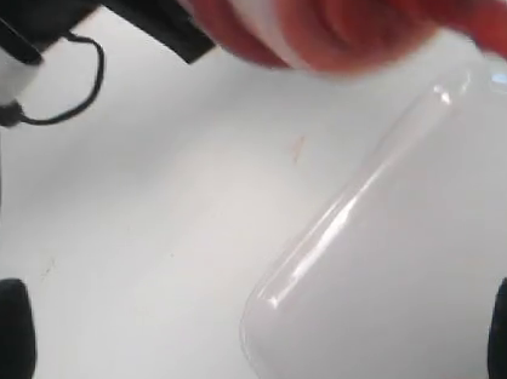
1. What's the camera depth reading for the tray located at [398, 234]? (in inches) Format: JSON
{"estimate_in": 11.6}
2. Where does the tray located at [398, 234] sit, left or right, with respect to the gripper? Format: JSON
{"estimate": "right"}
